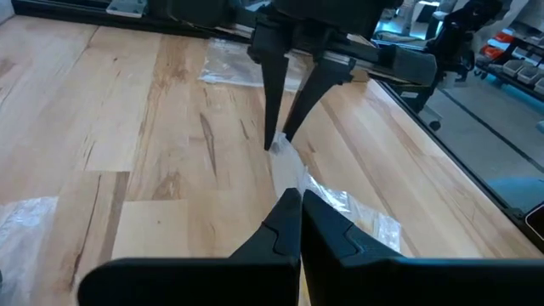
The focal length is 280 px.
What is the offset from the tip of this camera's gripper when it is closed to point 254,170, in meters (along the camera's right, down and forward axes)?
(-0.028, -0.005, 0.148)

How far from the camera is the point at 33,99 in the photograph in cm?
26.6

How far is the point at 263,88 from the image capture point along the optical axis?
1.252 feet

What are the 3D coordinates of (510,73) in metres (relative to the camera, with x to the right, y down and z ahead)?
(2.341, -0.812, 2.697)

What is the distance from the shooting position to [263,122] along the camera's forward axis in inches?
12.56

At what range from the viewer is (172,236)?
0.191 meters

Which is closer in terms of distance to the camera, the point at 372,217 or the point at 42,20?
the point at 372,217

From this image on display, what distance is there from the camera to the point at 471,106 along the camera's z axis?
92.82 inches

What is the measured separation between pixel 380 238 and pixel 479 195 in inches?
6.14

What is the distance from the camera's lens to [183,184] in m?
0.228

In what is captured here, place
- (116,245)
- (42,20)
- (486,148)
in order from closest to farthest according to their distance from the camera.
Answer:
(116,245) → (42,20) → (486,148)

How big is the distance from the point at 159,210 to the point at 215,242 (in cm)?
5.0

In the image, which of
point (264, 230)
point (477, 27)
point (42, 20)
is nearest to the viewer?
point (264, 230)

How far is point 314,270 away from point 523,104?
11.741 feet

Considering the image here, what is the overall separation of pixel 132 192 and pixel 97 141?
0.233ft

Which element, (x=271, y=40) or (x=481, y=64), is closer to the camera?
(x=271, y=40)

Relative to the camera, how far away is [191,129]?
11.18 inches

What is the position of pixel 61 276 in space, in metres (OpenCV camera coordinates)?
(-0.123, 0.070, 0.158)

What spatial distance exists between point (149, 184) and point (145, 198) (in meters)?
0.015

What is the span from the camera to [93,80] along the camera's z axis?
312 millimetres

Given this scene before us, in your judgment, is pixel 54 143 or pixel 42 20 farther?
pixel 42 20

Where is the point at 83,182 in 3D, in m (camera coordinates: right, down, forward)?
(-0.146, 0.021, 0.209)

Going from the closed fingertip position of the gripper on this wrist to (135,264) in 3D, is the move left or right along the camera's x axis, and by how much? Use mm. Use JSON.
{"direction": "left", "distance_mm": 27}

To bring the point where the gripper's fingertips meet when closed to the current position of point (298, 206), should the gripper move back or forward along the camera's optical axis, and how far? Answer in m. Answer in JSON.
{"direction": "back", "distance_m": 0.022}

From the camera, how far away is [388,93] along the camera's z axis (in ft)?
1.515

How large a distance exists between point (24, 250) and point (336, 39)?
0.240 meters

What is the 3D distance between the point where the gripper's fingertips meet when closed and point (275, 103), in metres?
0.112
